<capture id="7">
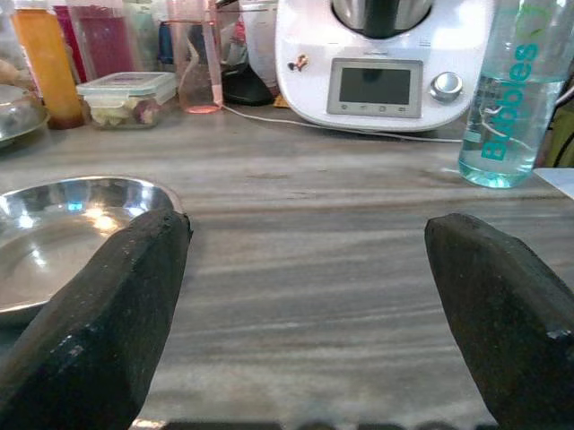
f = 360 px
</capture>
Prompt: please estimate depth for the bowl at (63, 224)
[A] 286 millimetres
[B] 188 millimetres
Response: [A] 286 millimetres

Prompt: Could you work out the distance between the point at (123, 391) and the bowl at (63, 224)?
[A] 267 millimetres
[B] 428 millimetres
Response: [A] 267 millimetres

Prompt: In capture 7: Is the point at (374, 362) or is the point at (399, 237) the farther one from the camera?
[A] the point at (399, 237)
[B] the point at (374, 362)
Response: [A] the point at (399, 237)

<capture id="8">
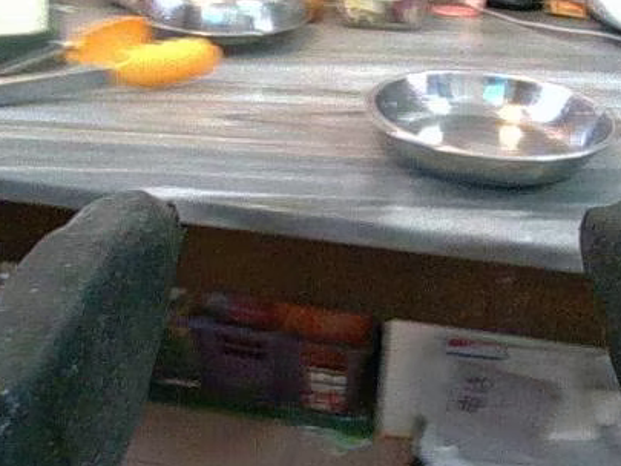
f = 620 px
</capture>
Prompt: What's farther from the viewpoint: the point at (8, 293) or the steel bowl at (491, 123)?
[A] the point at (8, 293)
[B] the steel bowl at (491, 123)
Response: [B] the steel bowl at (491, 123)

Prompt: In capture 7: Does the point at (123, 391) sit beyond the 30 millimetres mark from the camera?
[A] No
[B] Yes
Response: [B] Yes

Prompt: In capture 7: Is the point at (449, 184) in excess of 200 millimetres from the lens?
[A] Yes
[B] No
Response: [A] Yes

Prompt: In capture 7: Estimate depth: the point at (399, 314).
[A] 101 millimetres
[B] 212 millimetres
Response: [B] 212 millimetres

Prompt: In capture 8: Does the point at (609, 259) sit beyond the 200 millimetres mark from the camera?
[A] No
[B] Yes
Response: [A] No

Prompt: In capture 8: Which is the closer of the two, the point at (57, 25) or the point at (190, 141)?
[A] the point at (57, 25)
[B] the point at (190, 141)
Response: [B] the point at (190, 141)

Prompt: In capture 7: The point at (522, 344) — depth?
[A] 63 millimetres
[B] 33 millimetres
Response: [A] 63 millimetres

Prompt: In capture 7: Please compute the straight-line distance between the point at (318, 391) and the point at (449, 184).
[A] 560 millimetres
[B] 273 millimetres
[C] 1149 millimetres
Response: [B] 273 millimetres

